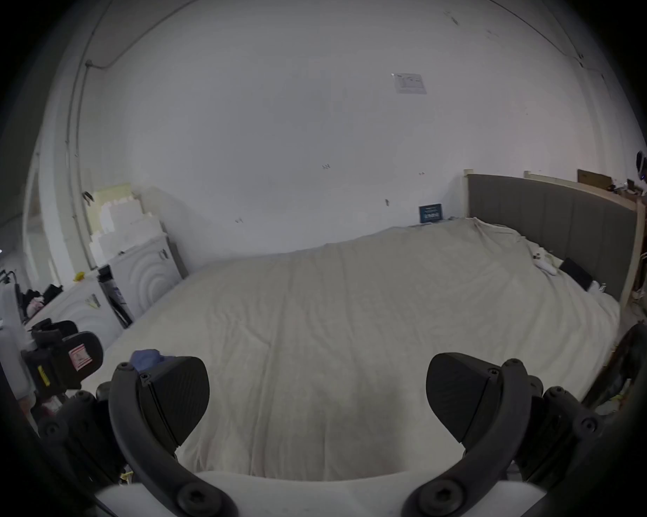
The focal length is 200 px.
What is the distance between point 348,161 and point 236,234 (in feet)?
2.931

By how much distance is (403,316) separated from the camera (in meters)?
0.503

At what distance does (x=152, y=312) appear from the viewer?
2.483 ft

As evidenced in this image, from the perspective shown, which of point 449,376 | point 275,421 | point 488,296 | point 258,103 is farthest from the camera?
point 258,103

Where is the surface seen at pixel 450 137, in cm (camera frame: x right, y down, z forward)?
(88.2, -83.6, 102.8)

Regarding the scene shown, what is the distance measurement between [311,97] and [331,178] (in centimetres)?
55.1

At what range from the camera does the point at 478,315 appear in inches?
16.33

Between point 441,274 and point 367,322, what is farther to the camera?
point 441,274

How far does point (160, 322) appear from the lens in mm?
666

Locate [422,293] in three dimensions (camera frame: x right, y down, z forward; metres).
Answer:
(0.308, 0.110, 0.568)

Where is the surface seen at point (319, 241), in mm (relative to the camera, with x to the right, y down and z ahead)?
(-28, -110, 1314)

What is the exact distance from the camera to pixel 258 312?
0.650 metres

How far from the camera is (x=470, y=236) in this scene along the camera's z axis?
822mm

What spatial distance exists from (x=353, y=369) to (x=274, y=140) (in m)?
1.249

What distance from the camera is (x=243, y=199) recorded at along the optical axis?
3.984 ft

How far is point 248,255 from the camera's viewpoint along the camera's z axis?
135.8 cm

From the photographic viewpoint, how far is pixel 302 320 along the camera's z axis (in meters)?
0.578

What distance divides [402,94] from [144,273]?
2.012 meters

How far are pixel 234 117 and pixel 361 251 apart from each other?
3.848 ft

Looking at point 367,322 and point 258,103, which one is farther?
point 258,103

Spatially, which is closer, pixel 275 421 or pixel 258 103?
pixel 275 421

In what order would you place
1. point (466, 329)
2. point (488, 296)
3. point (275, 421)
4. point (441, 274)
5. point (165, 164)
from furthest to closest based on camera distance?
point (165, 164)
point (441, 274)
point (488, 296)
point (466, 329)
point (275, 421)

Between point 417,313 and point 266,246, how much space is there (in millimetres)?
1079
